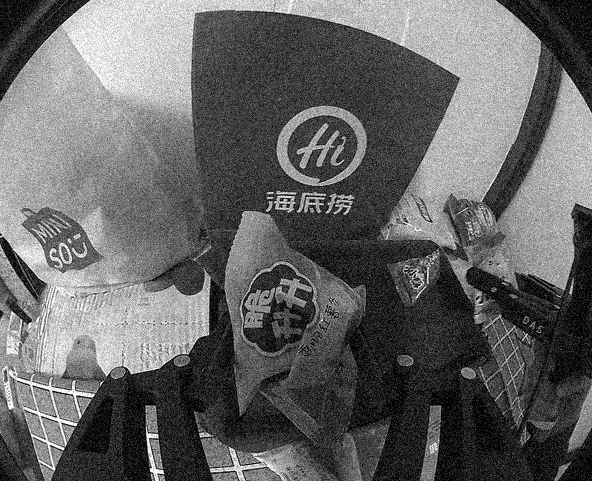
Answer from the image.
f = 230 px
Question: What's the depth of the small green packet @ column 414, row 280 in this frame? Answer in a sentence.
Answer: Looking through the camera, the small green packet @ column 414, row 280 is about 276 mm away.

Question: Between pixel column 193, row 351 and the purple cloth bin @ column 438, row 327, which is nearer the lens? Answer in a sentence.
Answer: Of pixel column 193, row 351 and the purple cloth bin @ column 438, row 327, the one nearer the lens is pixel column 193, row 351.

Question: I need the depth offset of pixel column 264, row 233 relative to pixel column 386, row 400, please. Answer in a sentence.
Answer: With pixel column 386, row 400 set to zero depth, pixel column 264, row 233 sits at 40 mm.

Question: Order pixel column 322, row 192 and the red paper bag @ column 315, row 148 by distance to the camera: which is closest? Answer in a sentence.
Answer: Between pixel column 322, row 192 and the red paper bag @ column 315, row 148, the lens is nearest to the red paper bag @ column 315, row 148.

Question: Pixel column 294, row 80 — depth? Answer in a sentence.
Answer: Looking through the camera, pixel column 294, row 80 is about 143 mm away.

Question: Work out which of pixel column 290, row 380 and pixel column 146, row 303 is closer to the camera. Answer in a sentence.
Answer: Of pixel column 290, row 380 and pixel column 146, row 303, the camera is closer to pixel column 290, row 380.

